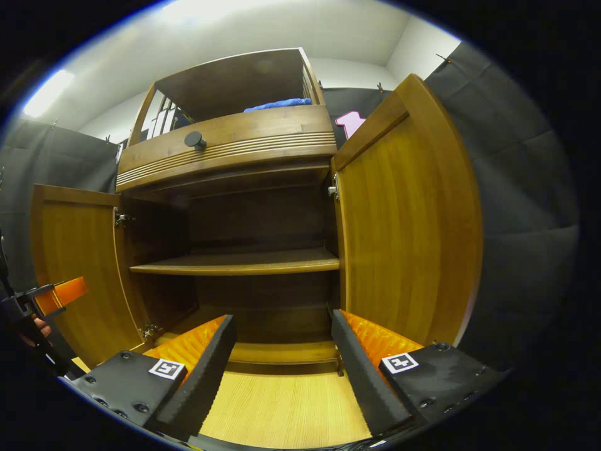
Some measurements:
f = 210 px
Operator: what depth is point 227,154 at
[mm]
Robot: 389 mm
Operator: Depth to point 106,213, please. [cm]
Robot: 35.5 cm
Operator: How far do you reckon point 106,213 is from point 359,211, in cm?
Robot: 62.4 cm
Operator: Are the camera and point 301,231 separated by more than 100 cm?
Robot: No
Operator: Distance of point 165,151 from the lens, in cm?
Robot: 38.7 cm
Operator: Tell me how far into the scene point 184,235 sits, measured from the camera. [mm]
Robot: 774 mm
